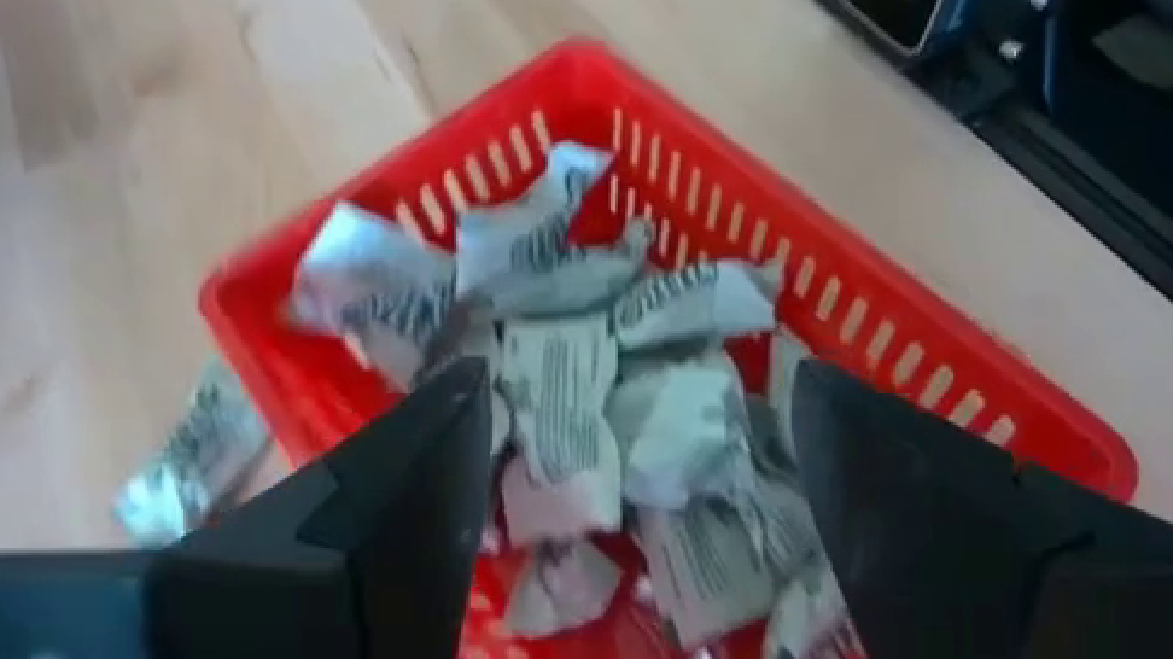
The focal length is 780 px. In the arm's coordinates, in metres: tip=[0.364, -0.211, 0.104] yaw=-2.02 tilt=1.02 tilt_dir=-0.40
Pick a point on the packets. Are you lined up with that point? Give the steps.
Packets: at (616, 370)
Where the gripper would land if it went straight down: (652, 552)
Gap right in the image ≈ -0.006 m
Gap up in the image ≈ 0.042 m
Image right, in the arm's axes = (cos(yaw), sin(yaw)) = (cos(-2.02), sin(-2.02)) = (-0.434, -0.901)
Image up, in the arm's axes = (-sin(yaw), cos(yaw)) = (0.901, -0.434)
Move = gap right * image right + gap up * image up = -0.006 * (-0.434, -0.901) + 0.042 * (0.901, -0.434) = (0.040, -0.013) m
Goal = tip + move = (0.364, -0.211) + (0.040, -0.013) = (0.404, -0.224) m
Distance to move = sqrt(0.040^2 + (-0.013)^2) = 0.042 m
Lined up (within 0.02 m)? 0.042 >= 0.02, so no
